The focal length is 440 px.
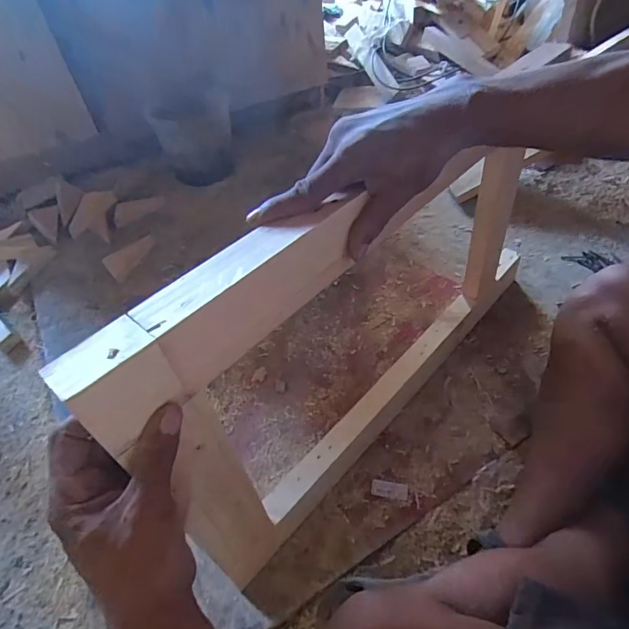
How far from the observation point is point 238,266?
0.299 m

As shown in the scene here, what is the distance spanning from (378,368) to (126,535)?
1.677ft

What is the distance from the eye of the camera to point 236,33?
44.19 inches

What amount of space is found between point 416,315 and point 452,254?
18.4 cm

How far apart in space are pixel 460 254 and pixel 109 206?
2.698 feet

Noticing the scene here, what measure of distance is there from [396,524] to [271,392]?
27.1 centimetres

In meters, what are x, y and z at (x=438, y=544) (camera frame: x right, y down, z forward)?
(0.153, 0.284, 0.547)

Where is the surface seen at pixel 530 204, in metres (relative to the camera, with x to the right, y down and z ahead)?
(0.504, -0.257, 0.994)

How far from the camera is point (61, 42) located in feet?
3.103

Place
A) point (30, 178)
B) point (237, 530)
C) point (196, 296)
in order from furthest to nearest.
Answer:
point (30, 178), point (237, 530), point (196, 296)

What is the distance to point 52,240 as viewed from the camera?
40.12 inches

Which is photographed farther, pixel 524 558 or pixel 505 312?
pixel 505 312

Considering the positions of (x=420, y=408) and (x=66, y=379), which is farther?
(x=420, y=408)

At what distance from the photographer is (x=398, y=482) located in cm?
59.9

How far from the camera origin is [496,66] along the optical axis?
120.0 cm

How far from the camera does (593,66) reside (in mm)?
330

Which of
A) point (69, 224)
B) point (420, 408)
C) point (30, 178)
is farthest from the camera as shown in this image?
point (30, 178)

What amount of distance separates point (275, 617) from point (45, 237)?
3.070 feet

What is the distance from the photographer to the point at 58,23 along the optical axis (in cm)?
92.2

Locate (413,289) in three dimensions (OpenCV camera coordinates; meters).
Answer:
(0.191, -0.049, 0.837)

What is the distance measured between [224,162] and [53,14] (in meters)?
0.459

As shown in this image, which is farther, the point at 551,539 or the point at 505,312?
the point at 505,312

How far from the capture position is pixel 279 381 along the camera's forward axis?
732 millimetres
